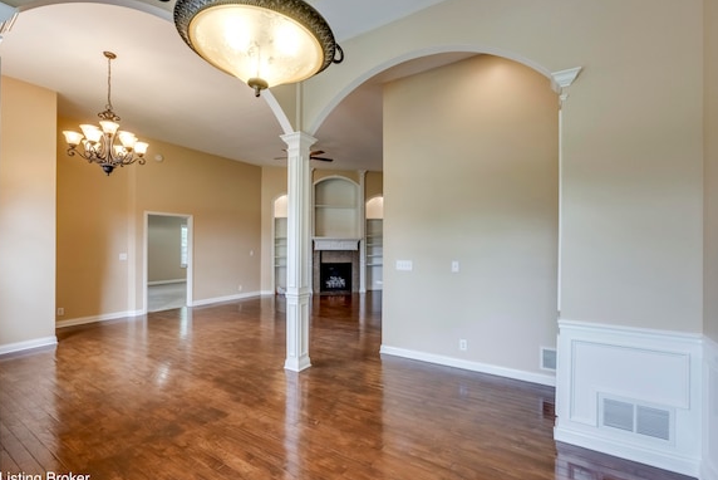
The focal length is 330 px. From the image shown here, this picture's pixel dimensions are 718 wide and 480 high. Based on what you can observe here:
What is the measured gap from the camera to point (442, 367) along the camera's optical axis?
152 inches

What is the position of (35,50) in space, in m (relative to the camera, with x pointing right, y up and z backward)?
(-3.49, 2.04, -3.38)

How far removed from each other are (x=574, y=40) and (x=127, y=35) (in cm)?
396

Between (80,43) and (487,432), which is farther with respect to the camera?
(80,43)

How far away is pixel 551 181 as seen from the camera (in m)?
3.39

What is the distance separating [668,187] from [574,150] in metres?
0.58

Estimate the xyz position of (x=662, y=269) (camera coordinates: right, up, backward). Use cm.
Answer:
(195, -19, -216)

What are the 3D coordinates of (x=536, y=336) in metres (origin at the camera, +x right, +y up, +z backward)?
(1.84, -1.00, -3.47)

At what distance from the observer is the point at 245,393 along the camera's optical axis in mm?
3169

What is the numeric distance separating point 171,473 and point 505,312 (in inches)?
128

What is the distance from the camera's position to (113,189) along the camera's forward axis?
6.03 metres

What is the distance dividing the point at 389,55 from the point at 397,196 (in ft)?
5.48

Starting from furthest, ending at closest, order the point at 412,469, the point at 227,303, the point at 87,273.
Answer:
the point at 227,303 → the point at 87,273 → the point at 412,469

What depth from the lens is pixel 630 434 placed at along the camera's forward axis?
2.27 m

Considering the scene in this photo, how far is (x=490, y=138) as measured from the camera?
12.1 feet

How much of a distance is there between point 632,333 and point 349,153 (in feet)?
21.0

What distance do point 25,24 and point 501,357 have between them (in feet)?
18.9

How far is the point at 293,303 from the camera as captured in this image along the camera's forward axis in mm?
3636

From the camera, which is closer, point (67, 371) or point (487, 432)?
point (487, 432)

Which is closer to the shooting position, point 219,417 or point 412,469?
point 412,469

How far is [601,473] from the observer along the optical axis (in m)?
2.14

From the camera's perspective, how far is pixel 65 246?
539 cm

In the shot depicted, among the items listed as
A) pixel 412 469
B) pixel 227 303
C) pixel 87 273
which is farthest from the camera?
pixel 227 303
